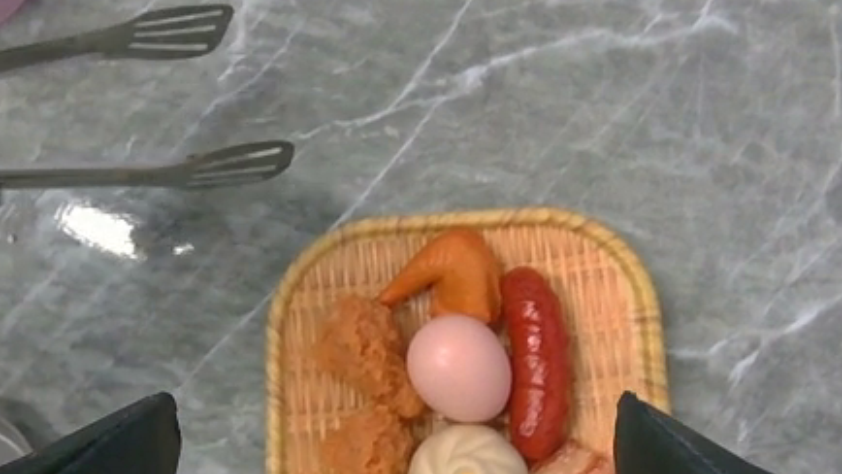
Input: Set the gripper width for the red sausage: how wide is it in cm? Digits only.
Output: 2.7
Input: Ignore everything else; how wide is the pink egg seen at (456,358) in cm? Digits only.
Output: 4.8
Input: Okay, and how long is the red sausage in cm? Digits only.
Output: 9.4
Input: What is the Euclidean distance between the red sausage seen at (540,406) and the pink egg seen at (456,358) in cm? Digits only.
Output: 4.7
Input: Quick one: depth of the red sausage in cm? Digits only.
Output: 36.7
